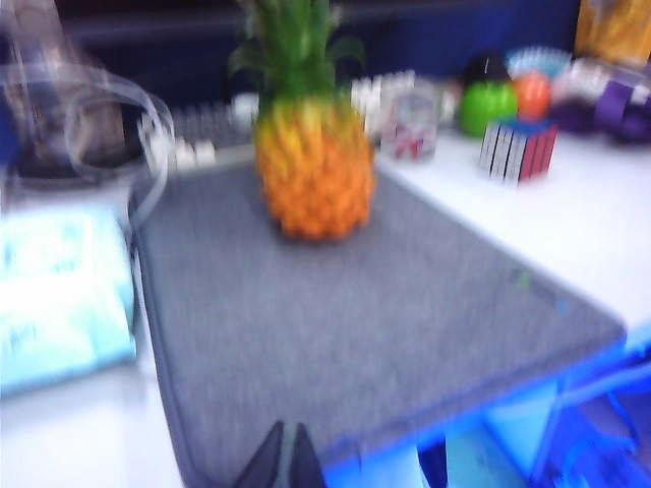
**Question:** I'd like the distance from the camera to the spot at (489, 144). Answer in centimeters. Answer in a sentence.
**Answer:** The scene depth at the spot at (489, 144) is 55.1 centimeters.

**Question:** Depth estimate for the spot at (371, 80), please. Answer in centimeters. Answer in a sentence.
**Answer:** The spot at (371, 80) appears at a camera distance of 80.1 centimeters.

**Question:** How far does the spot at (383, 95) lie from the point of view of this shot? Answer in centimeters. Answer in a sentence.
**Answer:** The picture puts the spot at (383, 95) at a depth of 60.6 centimeters.

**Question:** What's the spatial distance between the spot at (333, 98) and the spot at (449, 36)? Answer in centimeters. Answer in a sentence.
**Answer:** A straight line from the spot at (333, 98) to the spot at (449, 36) would be 57.5 centimeters long.

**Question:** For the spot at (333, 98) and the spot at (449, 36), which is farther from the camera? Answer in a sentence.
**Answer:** For the spot at (333, 98) versus the spot at (449, 36), the deeper object is the spot at (449, 36).

